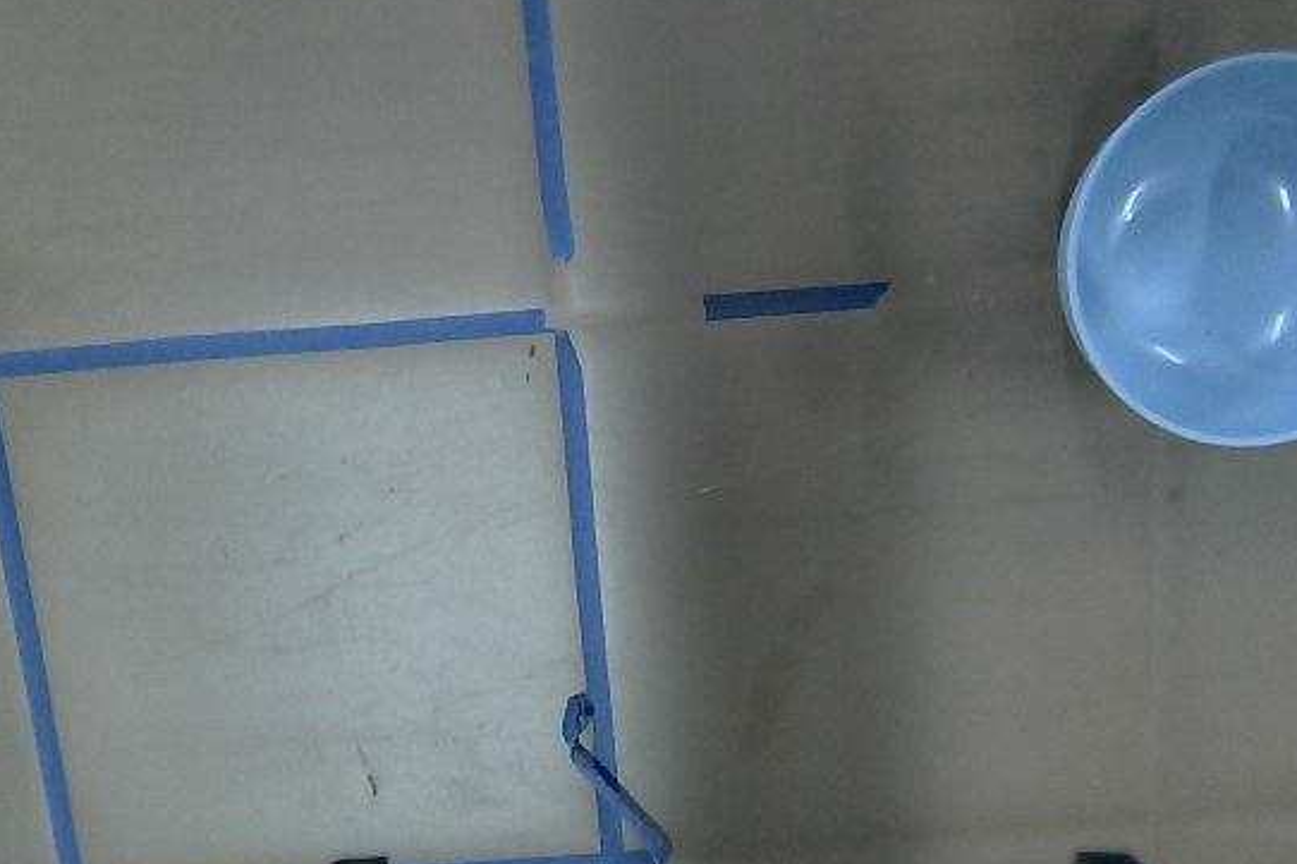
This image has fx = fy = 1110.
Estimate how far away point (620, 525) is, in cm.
46.1
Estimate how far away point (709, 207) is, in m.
0.437
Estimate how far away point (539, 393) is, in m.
0.451
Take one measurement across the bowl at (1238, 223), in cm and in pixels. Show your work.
True size ~ 13.5 cm
Edges: (1235, 58), (1235, 446)
Size in pixels = 446 - 58 = 388 px
